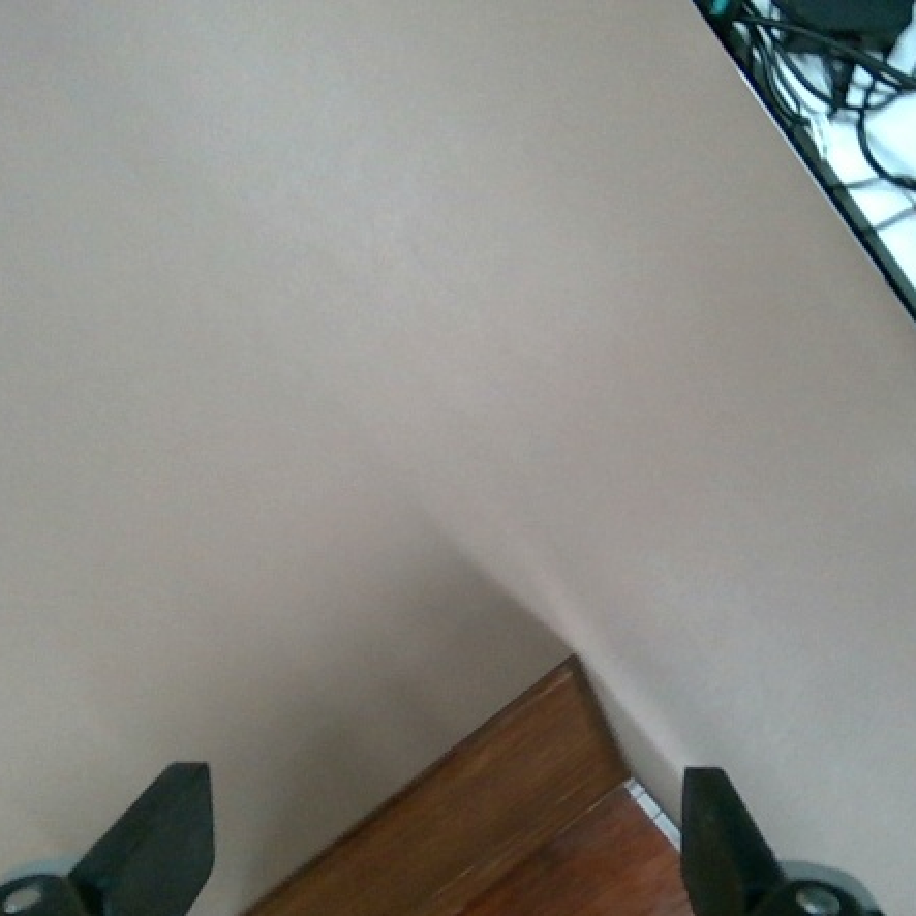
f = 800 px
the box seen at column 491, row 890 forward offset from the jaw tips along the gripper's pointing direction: 23 cm.
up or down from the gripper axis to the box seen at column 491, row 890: Down.
